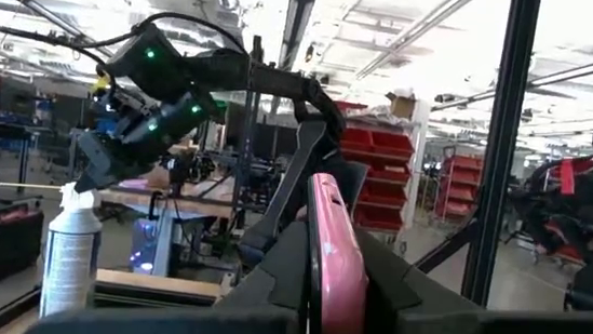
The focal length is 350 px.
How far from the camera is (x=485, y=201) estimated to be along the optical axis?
623 mm

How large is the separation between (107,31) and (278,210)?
4.688 meters

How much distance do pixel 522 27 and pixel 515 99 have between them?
0.413 ft

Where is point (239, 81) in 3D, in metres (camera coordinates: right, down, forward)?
(-0.075, -0.111, 0.458)

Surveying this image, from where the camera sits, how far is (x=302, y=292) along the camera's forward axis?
0.065 metres

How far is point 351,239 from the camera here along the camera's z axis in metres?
0.080

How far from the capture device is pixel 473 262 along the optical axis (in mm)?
623

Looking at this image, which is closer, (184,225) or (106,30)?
(184,225)

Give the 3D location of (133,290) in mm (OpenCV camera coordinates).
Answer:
(-291, 220, 609)

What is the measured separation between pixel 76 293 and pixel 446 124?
4.855 metres

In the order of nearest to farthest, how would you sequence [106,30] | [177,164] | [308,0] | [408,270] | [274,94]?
[408,270], [274,94], [177,164], [308,0], [106,30]

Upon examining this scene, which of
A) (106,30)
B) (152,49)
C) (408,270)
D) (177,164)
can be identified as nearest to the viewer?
(408,270)

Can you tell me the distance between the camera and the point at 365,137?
12.148 ft

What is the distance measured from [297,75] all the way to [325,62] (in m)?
4.474

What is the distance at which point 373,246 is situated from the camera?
8.4 centimetres

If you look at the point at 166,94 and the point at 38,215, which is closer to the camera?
the point at 166,94

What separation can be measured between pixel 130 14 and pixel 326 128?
4461mm

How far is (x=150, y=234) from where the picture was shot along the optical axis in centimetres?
221.3

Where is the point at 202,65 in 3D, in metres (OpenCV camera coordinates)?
(-0.113, -0.122, 0.421)

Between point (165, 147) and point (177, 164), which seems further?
point (177, 164)

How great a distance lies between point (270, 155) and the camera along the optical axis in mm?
3542

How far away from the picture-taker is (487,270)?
2.023ft

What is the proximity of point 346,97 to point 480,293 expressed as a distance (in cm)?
446.4
